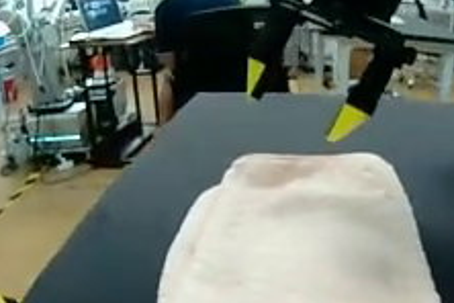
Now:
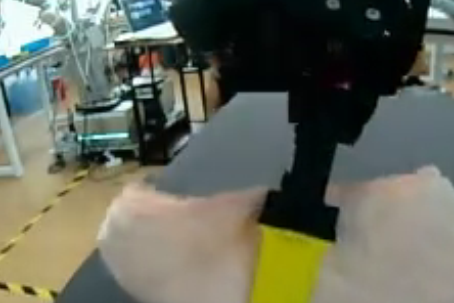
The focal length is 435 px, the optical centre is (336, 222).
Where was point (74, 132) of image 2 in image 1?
[26, 133]
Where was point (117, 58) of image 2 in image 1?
[71, 58]
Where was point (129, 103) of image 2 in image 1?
[82, 104]
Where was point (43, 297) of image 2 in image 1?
out of view
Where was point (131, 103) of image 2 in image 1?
[84, 104]
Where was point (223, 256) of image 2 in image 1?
moved
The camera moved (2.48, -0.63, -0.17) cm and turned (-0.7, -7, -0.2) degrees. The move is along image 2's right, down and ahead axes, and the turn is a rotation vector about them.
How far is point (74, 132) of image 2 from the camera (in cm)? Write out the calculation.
In image 1: (26, 133)
Lens distortion: too large to triangulate
Estimated depth ≈ 231.0 cm
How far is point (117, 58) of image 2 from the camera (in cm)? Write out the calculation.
In image 1: (71, 58)
Lens distortion: too large to triangulate
Estimated depth ≈ 246.0 cm
